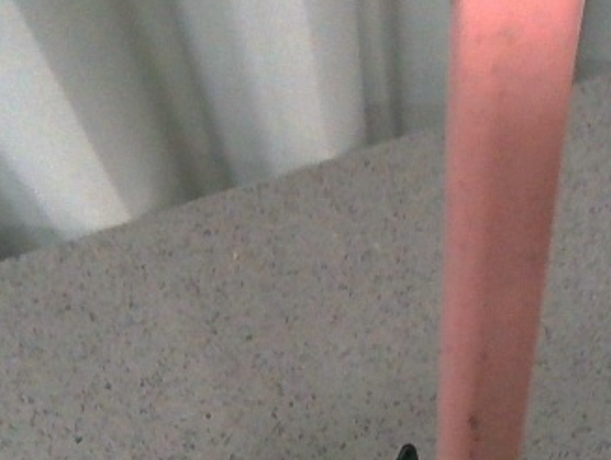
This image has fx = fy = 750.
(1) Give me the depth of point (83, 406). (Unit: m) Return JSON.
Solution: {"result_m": 0.329}
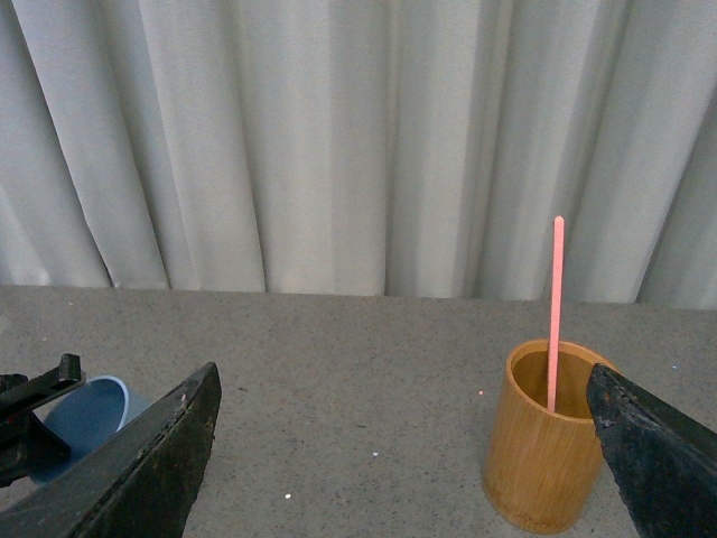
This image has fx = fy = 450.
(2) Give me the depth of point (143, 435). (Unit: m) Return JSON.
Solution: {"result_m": 0.075}
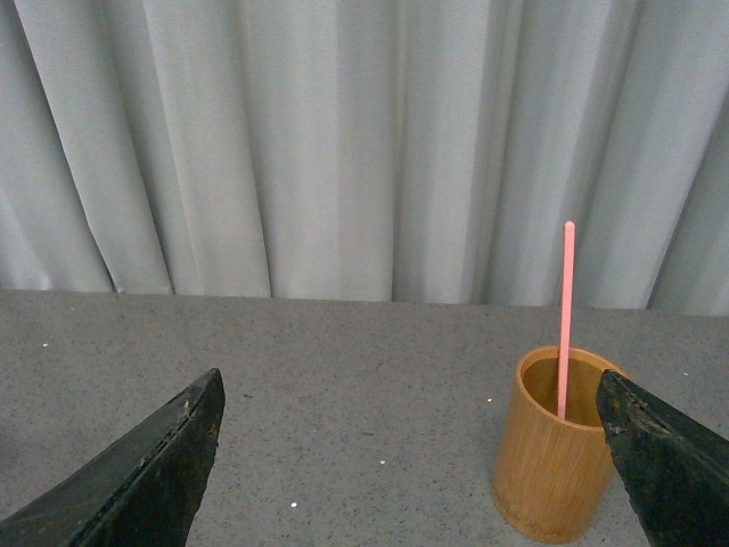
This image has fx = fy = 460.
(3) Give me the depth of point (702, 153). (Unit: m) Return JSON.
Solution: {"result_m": 0.511}
